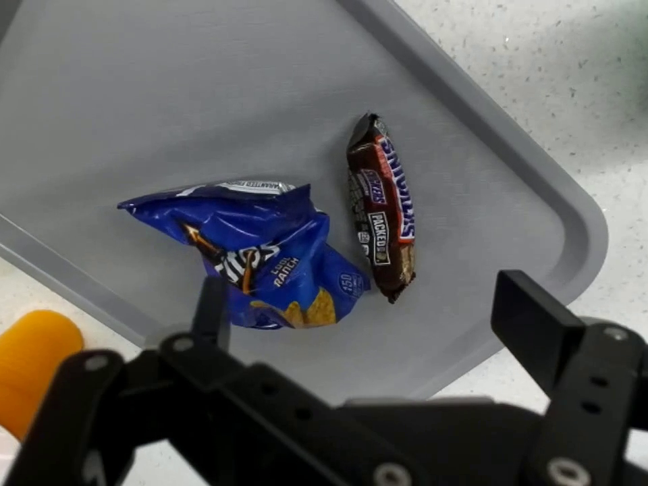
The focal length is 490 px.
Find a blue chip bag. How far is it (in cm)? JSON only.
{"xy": [251, 221], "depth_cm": 27.4}
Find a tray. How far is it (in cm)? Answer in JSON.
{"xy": [106, 100], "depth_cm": 31.8}
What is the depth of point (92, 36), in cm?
30.1
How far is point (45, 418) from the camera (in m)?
0.089
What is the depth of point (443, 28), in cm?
28.3
